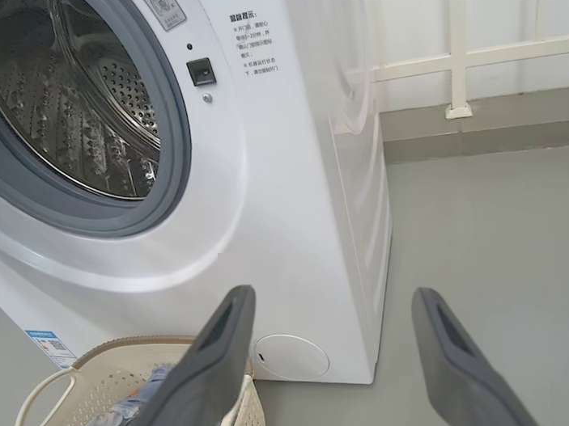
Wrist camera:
| range pixel (302, 124) to the blue sticker at (49, 343) | 609mm |
| distance between pixel (542, 259) and pixel (557, 385) | 265mm |
| range delta the blue sticker at (49, 343) minus pixel (236, 69) | 353mm |
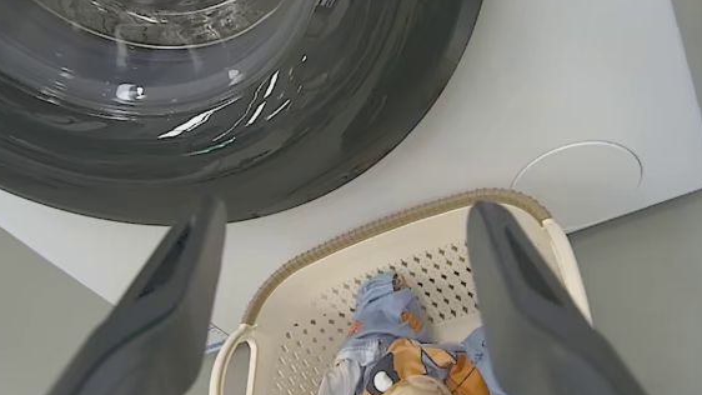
| range pixel (354, 308) to pixel (246, 105) | 248mm |
| distance between pixel (35, 383) and pixel (265, 195) | 635mm |
| range delta pixel (354, 308) minus pixel (537, 20) | 193mm |
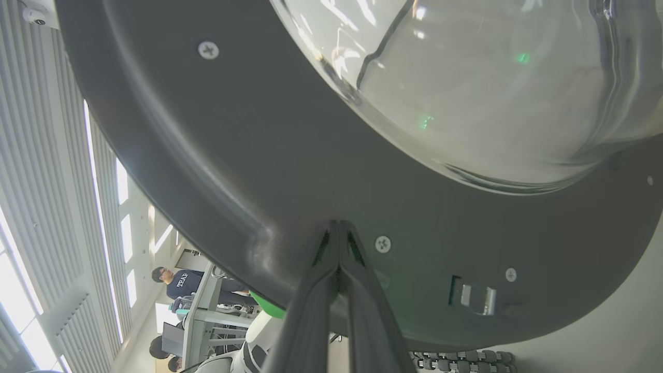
| range pixel (587, 327) to pixel (610, 336) | 38mm |
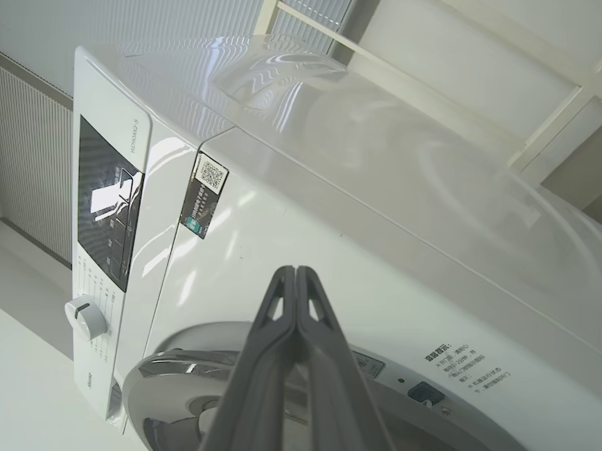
| range the control panel at (108, 214) to the white knob at (84, 317) | 152mm |
